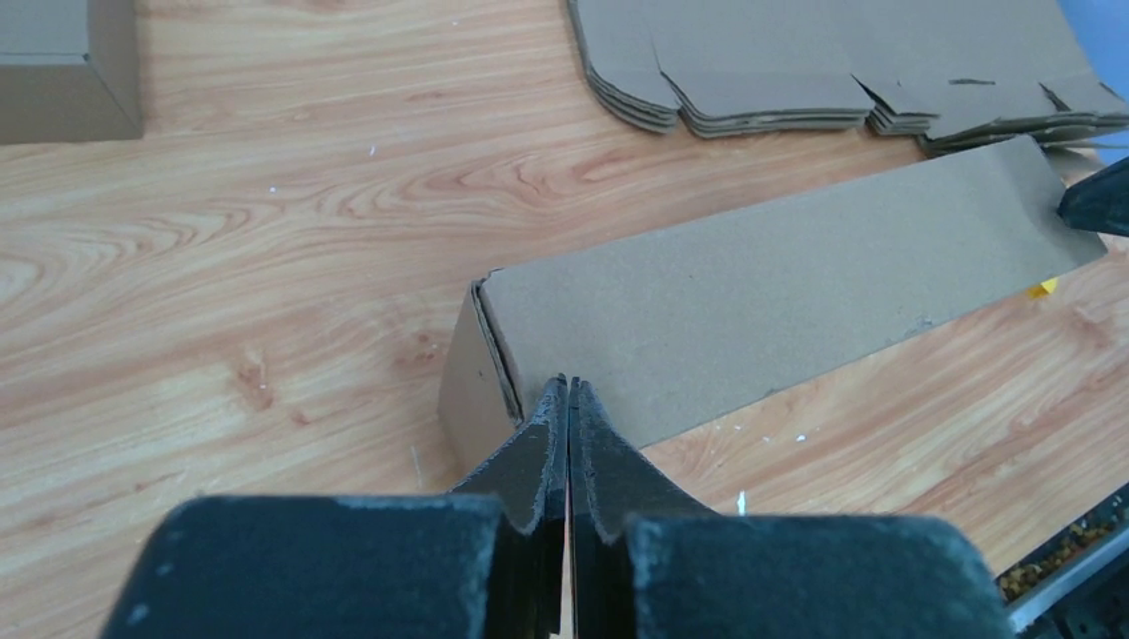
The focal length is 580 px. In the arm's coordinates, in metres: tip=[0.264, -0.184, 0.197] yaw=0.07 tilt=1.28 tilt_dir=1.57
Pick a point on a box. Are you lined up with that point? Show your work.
Box: pixel (68, 39)
Going straight down, the gripper lands at: (486, 476)
Offset right in the picture ≈ -0.221 m
Offset up in the picture ≈ 0.186 m
Picture right, in the arm's axes = (cos(yaw), sin(yaw)) = (cos(0.07), sin(0.07)) = (0.998, 0.070)
Picture up, in the arm's axes = (-sin(yaw), cos(yaw)) = (-0.070, 0.998)
Move = offset right × picture right + offset up × picture up = -0.221 × (0.998, 0.070) + 0.186 × (-0.070, 0.998) = (-0.234, 0.170) m
Target = tip + move = (0.264, -0.184) + (-0.234, 0.170) = (0.030, -0.014) m
Distance to move = √((-0.234)² + 0.170²) = 0.289 m
Lined up (within 0.02 m)? 0.289 ≥ 0.02, so no
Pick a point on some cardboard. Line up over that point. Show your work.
Cardboard: pixel (699, 313)
Going straight down, the gripper lands at: (486, 476)
Offset right in the picture ≈ 0.041 m
Offset up in the picture ≈ 0.029 m
Picture right, in the arm's axes = (cos(yaw), sin(yaw)) = (cos(0.07), sin(0.07)) = (0.998, 0.070)
Picture up, in the arm's axes = (-sin(yaw), cos(yaw)) = (-0.070, 0.998)
Move = offset right × picture right + offset up × picture up = 0.041 × (0.998, 0.070) + 0.029 × (-0.070, 0.998) = (0.039, 0.032) m
Target = tip + move = (0.264, -0.184) + (0.039, 0.032) = (0.303, -0.152) m
Distance to move = √(0.039² + 0.032²) = 0.050 m
Lined up before the move (within 0.02 m)? 0.050 ≥ 0.02, so no
